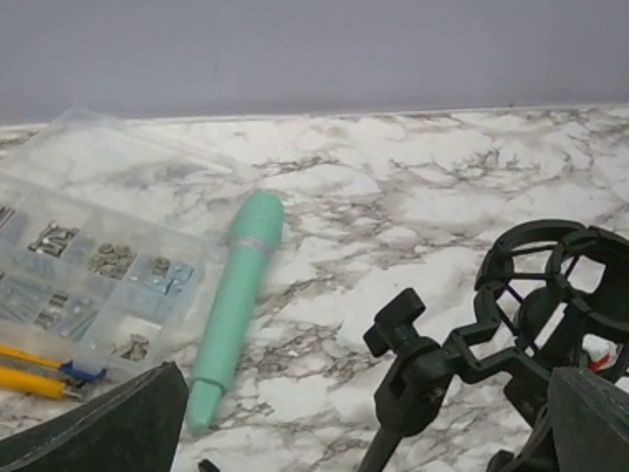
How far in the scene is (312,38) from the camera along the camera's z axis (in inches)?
28.26

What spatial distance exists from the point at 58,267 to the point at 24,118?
221 mm

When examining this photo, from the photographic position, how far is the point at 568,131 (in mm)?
856

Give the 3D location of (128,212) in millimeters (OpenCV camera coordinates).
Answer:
(-171, -20, 633)

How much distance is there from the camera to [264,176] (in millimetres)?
697

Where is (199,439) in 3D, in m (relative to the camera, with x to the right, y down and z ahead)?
(-0.087, 0.154, 0.490)

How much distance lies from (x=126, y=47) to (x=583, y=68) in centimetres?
58.1

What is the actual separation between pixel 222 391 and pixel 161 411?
0.38 m

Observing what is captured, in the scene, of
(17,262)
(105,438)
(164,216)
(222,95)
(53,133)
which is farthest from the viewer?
(222,95)

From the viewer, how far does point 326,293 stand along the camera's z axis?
1.983 ft

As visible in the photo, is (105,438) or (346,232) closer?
(105,438)

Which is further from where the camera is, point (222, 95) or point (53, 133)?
point (222, 95)

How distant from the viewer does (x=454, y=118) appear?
2.719 feet

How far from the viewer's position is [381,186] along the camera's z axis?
718mm

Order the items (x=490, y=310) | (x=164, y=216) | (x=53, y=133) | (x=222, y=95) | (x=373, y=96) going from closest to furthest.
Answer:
(x=490, y=310) < (x=164, y=216) < (x=53, y=133) < (x=222, y=95) < (x=373, y=96)

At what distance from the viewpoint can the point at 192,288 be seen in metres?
0.58

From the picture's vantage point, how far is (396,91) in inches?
31.64

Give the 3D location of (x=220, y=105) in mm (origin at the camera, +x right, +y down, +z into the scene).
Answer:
(-100, -142, 749)

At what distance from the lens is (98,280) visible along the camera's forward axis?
1.773 feet

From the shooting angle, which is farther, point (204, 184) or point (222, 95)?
point (222, 95)

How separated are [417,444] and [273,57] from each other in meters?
0.43

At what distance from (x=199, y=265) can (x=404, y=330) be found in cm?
39.9

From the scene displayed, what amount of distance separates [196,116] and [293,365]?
0.33 metres
